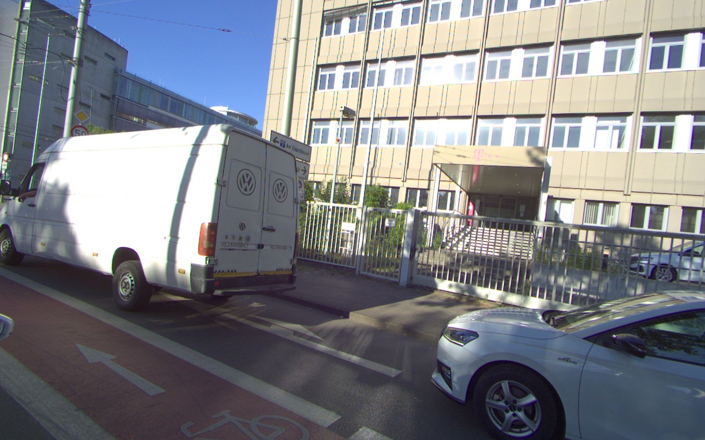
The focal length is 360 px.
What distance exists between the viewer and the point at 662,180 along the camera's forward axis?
828 inches

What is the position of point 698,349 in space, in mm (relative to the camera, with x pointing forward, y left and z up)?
(3410, -3241, -1086)

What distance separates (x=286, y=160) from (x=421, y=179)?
2262 centimetres

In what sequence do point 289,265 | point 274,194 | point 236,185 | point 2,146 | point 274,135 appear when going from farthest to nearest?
point 2,146 > point 274,135 > point 289,265 > point 274,194 > point 236,185

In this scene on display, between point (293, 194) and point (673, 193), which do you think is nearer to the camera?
point (293, 194)

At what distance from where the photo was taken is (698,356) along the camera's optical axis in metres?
3.47

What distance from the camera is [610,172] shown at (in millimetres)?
22237

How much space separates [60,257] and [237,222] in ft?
11.7

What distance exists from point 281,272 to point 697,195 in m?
25.3

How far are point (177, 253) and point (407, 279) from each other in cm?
627

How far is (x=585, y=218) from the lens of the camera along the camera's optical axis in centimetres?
2292

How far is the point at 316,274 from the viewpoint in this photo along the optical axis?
1000cm

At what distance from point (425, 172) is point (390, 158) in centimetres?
309

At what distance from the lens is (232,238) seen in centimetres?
471

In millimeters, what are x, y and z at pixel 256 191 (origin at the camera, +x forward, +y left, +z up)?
(5076, 1363, 513)

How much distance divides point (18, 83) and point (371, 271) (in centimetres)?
6271

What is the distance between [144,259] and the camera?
4.88 metres

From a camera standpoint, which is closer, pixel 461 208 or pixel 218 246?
pixel 218 246

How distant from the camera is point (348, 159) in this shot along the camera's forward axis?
30.2 meters

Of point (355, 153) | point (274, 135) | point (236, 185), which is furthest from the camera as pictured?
point (355, 153)

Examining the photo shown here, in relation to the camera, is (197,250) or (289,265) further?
(289,265)

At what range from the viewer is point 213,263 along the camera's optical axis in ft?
14.6

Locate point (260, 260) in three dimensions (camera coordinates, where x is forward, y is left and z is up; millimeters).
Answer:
(5206, 1347, -423)
